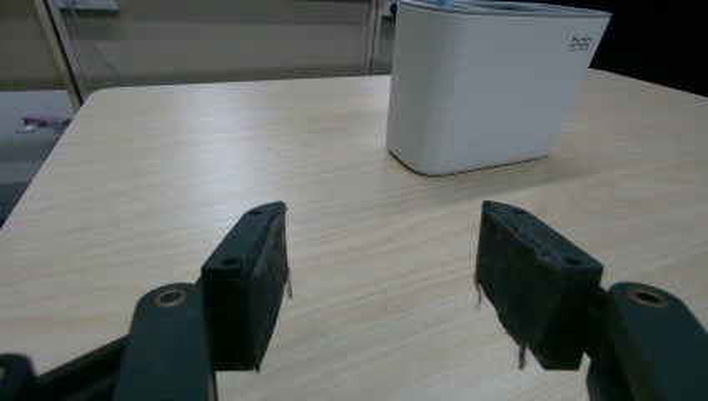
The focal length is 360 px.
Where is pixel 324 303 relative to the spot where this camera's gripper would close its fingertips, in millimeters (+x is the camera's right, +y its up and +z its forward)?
(-23, -39, 51)

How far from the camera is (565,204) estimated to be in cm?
25.4

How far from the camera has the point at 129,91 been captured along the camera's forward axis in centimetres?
39.5

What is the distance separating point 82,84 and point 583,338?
5.427 ft

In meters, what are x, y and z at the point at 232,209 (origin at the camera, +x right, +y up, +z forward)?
(-0.074, -0.005, 0.221)

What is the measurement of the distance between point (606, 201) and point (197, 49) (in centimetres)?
151.3

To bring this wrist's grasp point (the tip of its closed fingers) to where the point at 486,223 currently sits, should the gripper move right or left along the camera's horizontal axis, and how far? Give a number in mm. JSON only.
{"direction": "right", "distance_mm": 26}

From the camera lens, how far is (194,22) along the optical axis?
1353 mm

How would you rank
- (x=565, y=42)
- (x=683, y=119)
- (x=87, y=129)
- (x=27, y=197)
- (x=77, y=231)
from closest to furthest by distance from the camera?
(x=77, y=231) < (x=27, y=197) < (x=565, y=42) < (x=87, y=129) < (x=683, y=119)

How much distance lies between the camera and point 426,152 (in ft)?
0.860

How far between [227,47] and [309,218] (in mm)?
1453

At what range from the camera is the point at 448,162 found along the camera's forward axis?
10.51 inches

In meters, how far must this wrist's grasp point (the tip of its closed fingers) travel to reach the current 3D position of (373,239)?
0.093

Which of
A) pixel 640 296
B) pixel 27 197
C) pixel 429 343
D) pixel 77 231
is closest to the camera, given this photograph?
pixel 640 296

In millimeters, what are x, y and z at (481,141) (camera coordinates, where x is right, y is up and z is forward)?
(94, 44, 267)

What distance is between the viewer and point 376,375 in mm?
137

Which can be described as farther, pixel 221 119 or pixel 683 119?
pixel 683 119

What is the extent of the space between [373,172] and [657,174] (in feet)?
0.807

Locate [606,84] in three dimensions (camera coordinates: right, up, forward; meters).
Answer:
(0.411, 0.190, 0.585)

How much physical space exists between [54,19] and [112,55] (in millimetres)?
179

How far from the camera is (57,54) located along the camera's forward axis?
121.9cm

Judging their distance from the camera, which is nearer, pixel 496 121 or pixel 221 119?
pixel 496 121

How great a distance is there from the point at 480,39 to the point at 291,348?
0.200m

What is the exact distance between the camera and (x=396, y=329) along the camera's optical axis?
15.5cm

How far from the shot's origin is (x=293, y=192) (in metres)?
0.242

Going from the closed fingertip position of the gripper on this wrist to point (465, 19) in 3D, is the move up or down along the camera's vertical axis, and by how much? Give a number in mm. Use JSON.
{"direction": "up", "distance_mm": 113}

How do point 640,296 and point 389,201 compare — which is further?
point 389,201
